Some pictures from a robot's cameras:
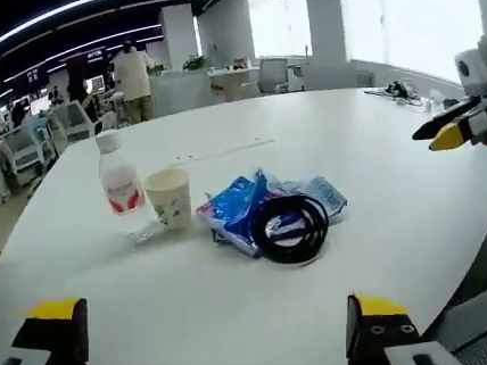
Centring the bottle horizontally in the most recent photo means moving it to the right.
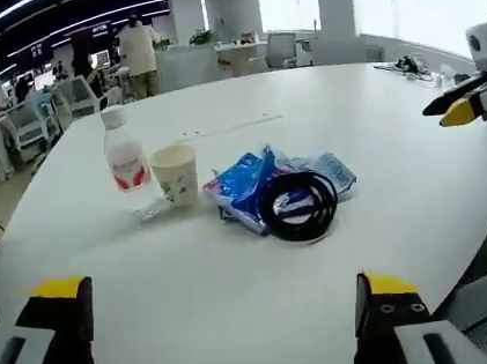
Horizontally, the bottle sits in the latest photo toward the left.
